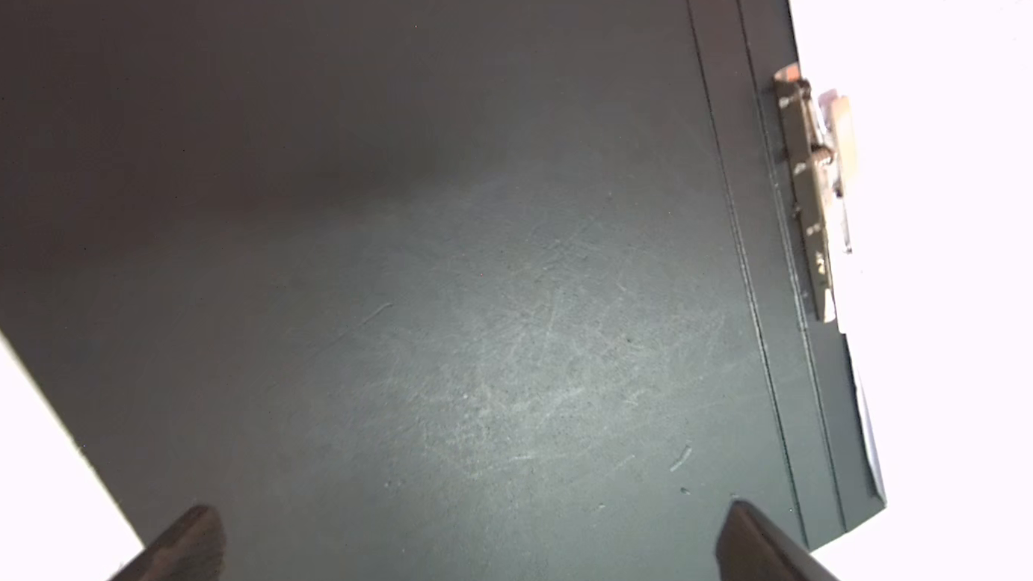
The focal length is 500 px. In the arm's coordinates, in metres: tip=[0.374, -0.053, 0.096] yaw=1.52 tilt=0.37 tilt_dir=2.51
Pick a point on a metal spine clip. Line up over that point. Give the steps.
Metal spine clip: pixel (815, 123)
Going straight down, the gripper lands at: (408, 372)
Offset right in the picture ≈ 0.152 m
Offset up in the picture ≈ 0.080 m
Picture right, in the arm's axes = (cos(yaw), sin(yaw)) = (cos(1.52), sin(1.52)) = (0.051, 0.999)
Picture up, in the arm's axes = (-sin(yaw), cos(yaw)) = (-0.999, 0.051)
Move = offset right × picture right + offset up × picture up = 0.152 × (0.051, 0.999) + 0.080 × (-0.999, 0.051) = (-0.072, 0.156) m
New position = tip + move = (0.374, -0.053) + (-0.072, 0.156) = (0.302, 0.103) m
Length of the move = √((-0.072)² + 0.156²) = 0.172 m
Lined up to begin with (within 0.02 m)? 0.172 ≥ 0.02, so no
